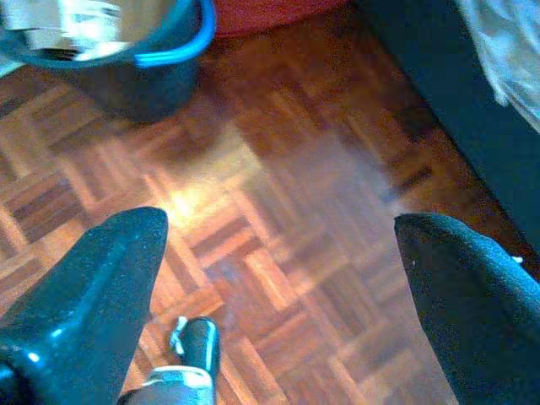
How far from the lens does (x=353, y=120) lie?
2.282 ft

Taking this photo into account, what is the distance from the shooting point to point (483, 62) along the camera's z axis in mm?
479

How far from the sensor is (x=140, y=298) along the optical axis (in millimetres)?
82

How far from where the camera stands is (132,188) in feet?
2.127

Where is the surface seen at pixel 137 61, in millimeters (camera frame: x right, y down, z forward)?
(-168, -175, 422)

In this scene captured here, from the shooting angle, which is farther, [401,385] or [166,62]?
[401,385]

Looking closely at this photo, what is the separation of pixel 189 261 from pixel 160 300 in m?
0.088

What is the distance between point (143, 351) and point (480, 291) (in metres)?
0.667

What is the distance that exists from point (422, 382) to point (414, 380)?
0.016 meters

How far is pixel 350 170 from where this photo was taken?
677 millimetres

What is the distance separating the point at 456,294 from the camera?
0.073 meters

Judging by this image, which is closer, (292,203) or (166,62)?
(166,62)

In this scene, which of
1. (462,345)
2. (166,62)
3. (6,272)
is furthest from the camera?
(6,272)

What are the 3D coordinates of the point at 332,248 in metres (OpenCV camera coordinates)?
(0.122, 0.095, 0.659)

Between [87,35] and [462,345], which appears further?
[87,35]

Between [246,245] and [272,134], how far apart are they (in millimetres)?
226

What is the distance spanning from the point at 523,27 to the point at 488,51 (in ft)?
0.151

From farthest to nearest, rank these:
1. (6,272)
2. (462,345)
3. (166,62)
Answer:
(6,272) → (166,62) → (462,345)

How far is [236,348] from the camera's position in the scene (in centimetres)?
62.9

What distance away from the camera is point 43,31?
0.503 metres

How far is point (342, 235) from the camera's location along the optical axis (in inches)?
26.10

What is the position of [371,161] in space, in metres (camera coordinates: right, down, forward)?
(0.205, -0.078, 0.684)

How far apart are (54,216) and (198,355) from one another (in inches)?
14.88
